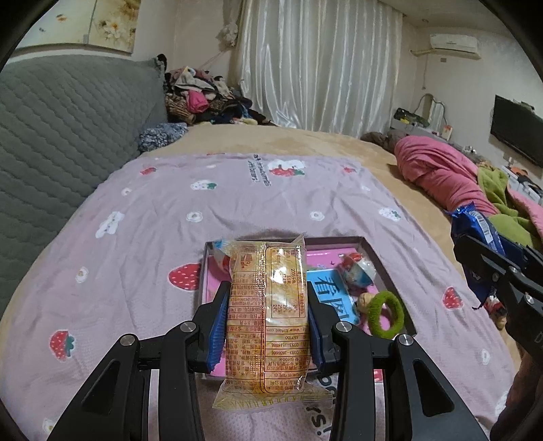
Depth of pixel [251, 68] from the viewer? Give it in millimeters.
About 1801 millimeters from the camera.

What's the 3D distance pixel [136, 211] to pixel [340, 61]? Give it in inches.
My estimate is 108.0 inches.

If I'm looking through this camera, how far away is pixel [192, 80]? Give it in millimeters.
Somewhere near 1344 millimeters.

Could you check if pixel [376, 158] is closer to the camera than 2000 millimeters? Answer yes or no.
Yes

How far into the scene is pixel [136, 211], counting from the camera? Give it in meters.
Roughly 0.430 meters.

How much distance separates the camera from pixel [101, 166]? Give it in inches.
Roughly 23.4 inches.

